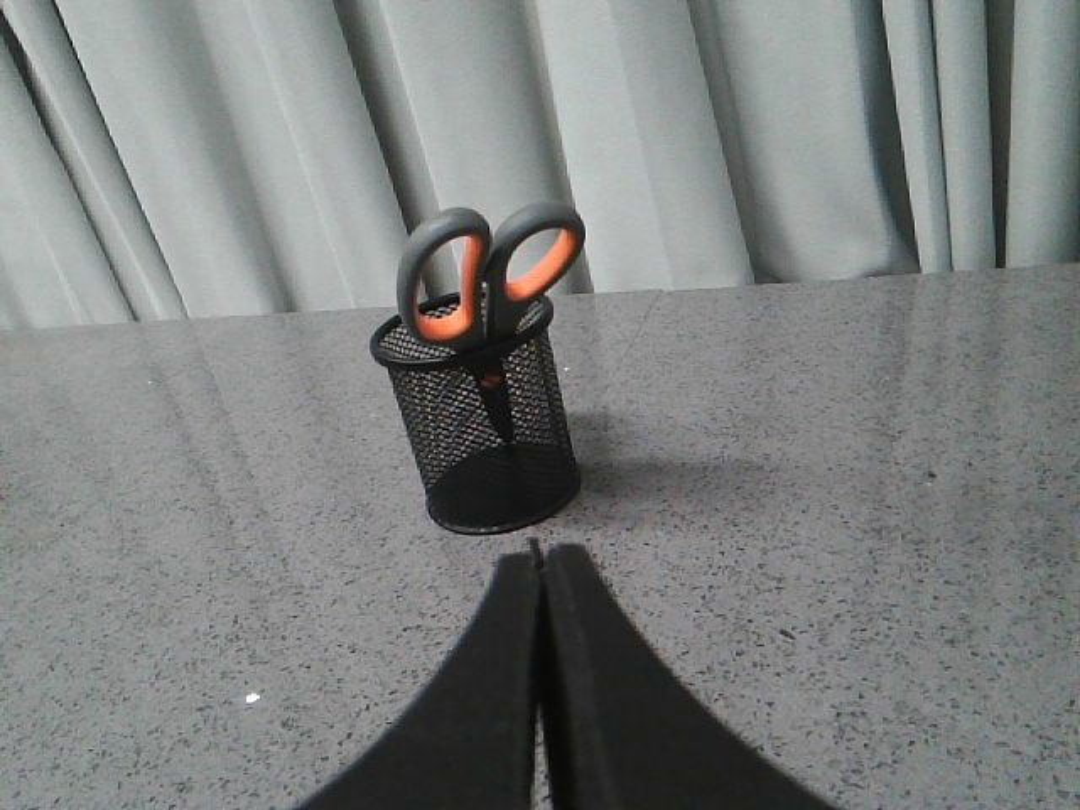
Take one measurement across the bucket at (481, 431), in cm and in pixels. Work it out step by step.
Actual span ≈ 7.5 cm
Edges: (407, 431), (562, 406)
Apparent span = √((562 − 407)² + (431 − 406)²) = 157 px
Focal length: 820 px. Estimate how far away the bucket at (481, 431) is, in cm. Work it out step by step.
Distance from the camera = focal length × actual span / apparent span = 820 × 7.5 / 157 = 39.2 cm
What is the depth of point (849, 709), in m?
0.273
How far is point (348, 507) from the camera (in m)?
0.450
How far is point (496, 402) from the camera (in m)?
0.375
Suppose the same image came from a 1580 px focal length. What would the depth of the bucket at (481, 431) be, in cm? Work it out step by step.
Distance from the camera = focal length × actual span / apparent span = 1580 × 7.5 / 157 = 75.5 cm
